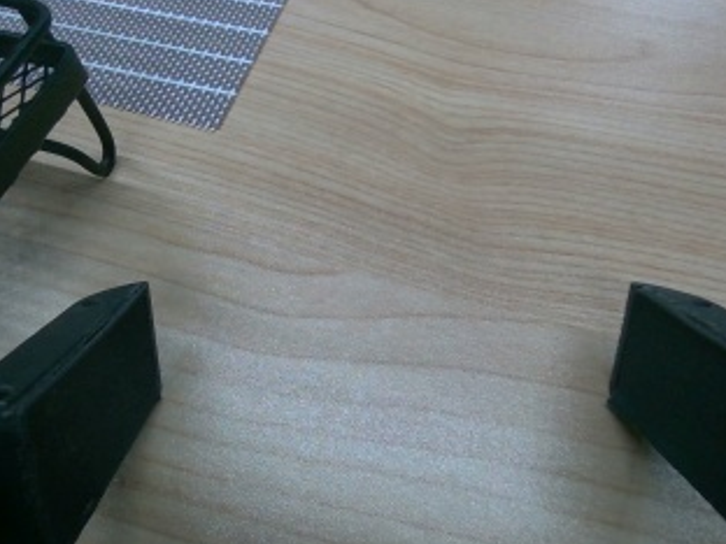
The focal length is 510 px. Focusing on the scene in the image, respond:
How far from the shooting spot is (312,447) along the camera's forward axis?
9.4 centimetres

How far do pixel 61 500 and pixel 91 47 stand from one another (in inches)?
5.10

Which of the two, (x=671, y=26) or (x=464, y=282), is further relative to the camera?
(x=671, y=26)

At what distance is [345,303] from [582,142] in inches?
2.96

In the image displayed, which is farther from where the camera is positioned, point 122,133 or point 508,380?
point 122,133

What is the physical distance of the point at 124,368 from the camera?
7.3cm

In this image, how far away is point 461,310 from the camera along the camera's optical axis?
0.354 feet

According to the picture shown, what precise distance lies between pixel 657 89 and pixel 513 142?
0.153 ft

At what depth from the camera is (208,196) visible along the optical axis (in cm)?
11.9

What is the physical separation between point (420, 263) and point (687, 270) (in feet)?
0.195

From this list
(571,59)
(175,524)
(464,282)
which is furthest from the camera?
(571,59)

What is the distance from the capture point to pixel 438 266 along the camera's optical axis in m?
0.113

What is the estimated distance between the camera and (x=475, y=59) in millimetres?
143

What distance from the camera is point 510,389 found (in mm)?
101

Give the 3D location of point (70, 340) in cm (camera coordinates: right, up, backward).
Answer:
(-3.8, -0.9, -6.4)

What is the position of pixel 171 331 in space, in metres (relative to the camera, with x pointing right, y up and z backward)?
(-0.040, -0.012, -0.103)

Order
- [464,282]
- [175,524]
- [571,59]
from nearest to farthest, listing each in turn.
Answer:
[175,524], [464,282], [571,59]

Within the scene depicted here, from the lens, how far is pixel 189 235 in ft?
0.373

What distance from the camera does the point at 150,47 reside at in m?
0.141

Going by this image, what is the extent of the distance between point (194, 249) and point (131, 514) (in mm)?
54

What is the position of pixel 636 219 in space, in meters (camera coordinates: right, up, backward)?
(0.064, 0.012, -0.120)

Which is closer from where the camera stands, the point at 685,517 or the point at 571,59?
the point at 685,517
